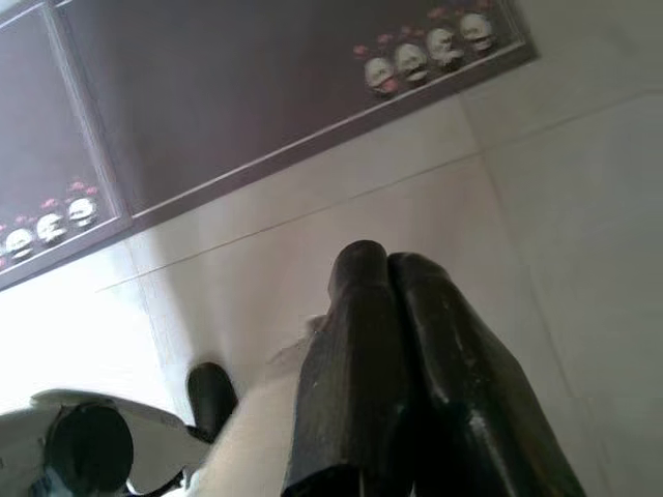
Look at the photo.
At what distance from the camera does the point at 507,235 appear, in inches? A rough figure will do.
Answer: 24 inches
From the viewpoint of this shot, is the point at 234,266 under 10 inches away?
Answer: No
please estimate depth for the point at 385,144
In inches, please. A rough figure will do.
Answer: 24 inches
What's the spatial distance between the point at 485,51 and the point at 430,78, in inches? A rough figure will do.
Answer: 3 inches
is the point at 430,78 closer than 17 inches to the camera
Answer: No
